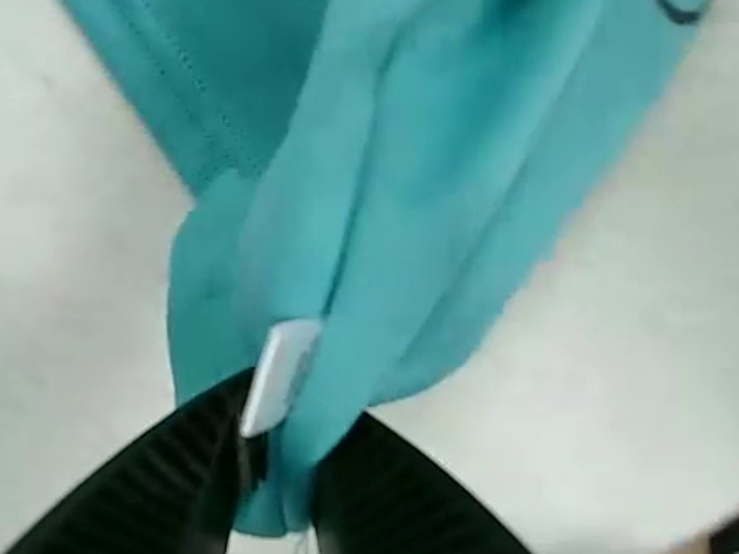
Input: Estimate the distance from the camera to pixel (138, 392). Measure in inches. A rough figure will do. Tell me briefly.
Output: Roughly 9in from the viewpoint.
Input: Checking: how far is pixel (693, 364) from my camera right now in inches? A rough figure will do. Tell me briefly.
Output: 8in.
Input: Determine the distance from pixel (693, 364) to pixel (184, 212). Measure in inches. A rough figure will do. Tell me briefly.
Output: Best guess: 6in.
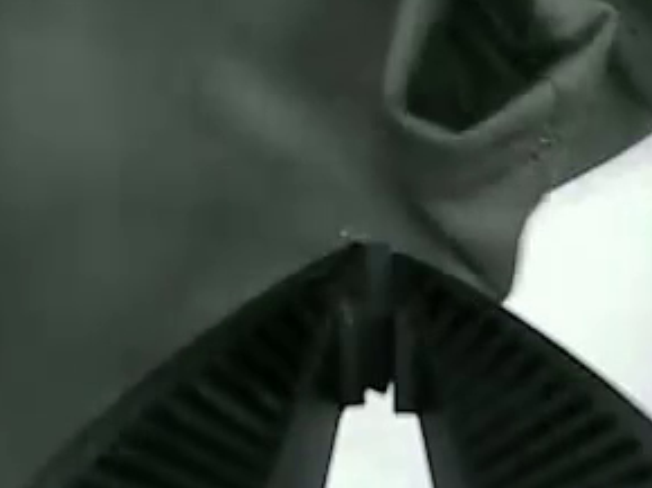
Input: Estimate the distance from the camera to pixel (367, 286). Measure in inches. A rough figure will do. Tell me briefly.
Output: Roughly 5in from the viewpoint.
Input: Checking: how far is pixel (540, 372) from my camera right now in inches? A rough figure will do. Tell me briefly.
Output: 4in.
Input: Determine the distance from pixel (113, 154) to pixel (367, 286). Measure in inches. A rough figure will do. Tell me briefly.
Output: Best guess: 3in.
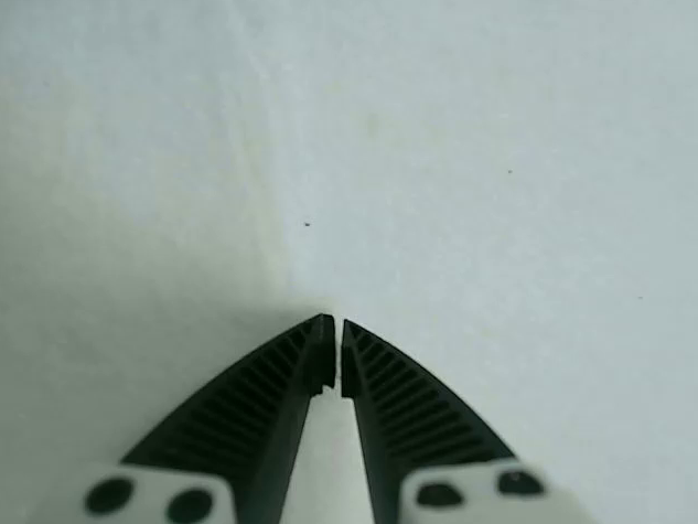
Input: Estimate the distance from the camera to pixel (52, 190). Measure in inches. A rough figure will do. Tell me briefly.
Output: Roughly 4in from the viewpoint.
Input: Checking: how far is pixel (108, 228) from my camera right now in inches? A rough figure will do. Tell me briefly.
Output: 5in.
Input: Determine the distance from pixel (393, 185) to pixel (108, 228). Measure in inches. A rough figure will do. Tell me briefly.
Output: Best guess: 3in.
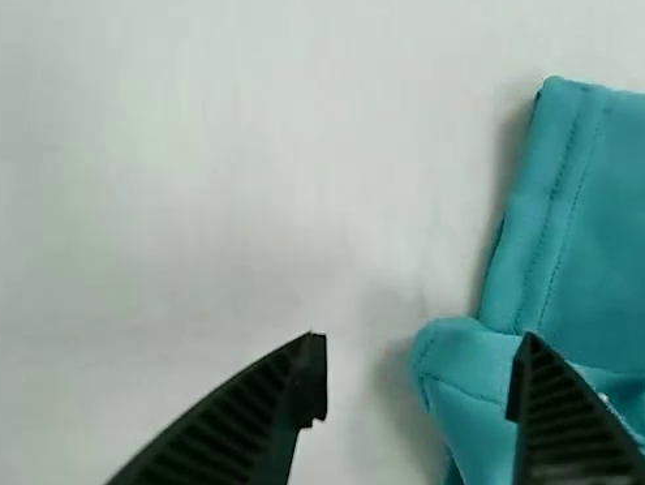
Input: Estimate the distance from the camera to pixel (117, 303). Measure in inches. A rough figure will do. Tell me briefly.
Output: Roughly 8in from the viewpoint.
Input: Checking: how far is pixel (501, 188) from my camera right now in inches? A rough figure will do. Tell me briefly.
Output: 8in.
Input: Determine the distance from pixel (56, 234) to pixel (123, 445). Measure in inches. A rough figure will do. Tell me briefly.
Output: Best guess: 3in.
